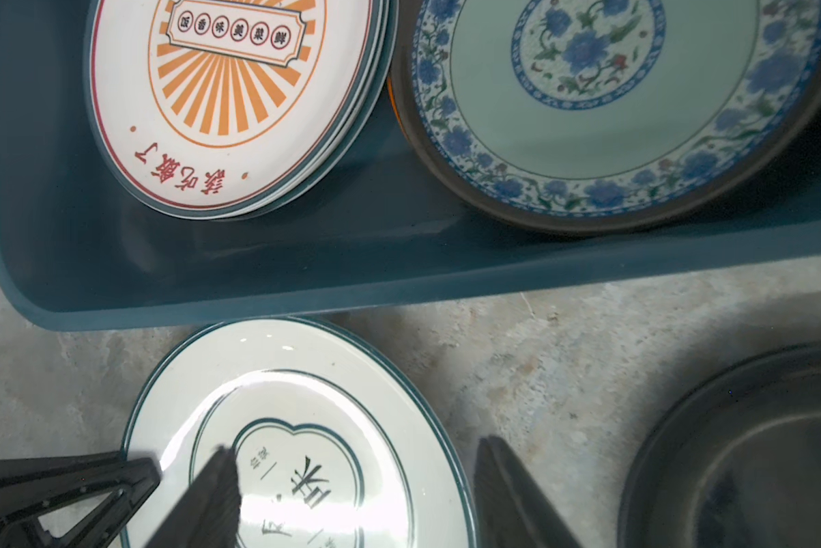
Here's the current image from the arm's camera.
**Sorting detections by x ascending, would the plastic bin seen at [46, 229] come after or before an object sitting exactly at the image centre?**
before

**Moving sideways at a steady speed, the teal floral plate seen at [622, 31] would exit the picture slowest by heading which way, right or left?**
left

